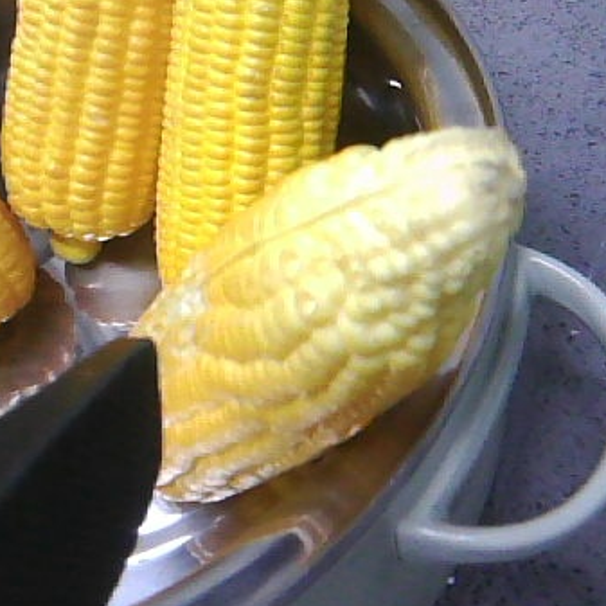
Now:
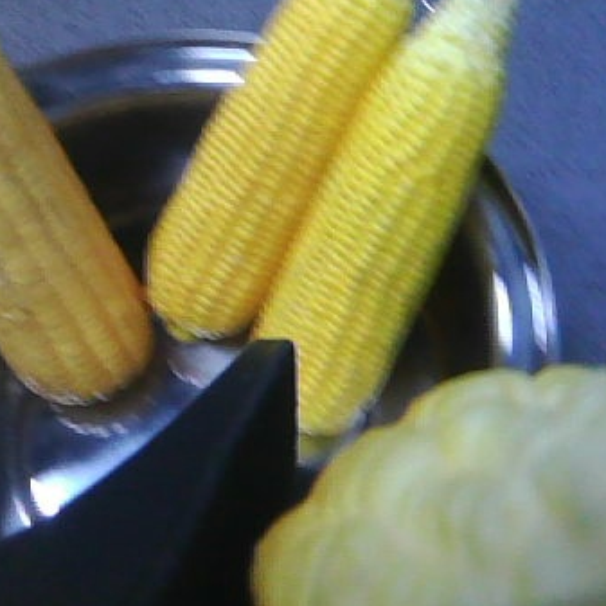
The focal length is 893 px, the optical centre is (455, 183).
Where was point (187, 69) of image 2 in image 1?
out of view
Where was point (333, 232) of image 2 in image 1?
[205, 45]
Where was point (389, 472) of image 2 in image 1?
moved
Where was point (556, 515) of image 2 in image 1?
moved
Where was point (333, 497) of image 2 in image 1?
moved
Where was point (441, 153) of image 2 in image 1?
out of view
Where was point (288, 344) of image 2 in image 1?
on the gripper
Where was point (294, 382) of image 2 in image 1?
on the gripper
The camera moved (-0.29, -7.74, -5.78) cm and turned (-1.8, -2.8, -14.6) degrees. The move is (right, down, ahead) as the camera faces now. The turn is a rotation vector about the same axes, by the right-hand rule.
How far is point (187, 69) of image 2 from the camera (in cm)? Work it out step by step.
In image 1: out of view, so can't triangulate
Estimated depth ≈ 33.8 cm
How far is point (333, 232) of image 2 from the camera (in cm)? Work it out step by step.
In image 1: (205, 45)
Lens distortion: small
Without the rotation = (205, 45) rotated by (1.8, 2.8, 14.6) degrees = (296, -35)
Shift in y = -35 − 232 = -267 px
Pixels from centre = -35 − 183 = -218 px
Depth = (focal length × move down − pixels from centre × move ahead) / shift = (893 × (-7.74) − (-218) × (-5.78)) / (-267) = (-6911.82 − 1260.04) / (-267) = -8171.86 / (-267) = 30.6 cm
